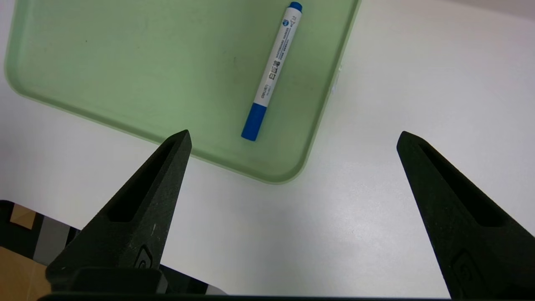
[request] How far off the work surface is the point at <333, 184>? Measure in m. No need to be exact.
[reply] 0.00 m
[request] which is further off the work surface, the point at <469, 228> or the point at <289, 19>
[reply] The point at <469, 228>
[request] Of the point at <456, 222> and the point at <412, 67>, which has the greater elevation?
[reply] The point at <456, 222>
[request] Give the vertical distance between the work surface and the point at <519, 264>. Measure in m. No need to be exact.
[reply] 0.22 m
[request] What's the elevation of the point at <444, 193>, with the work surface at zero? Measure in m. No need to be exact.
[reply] 0.20 m
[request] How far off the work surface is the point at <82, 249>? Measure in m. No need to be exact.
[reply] 0.24 m
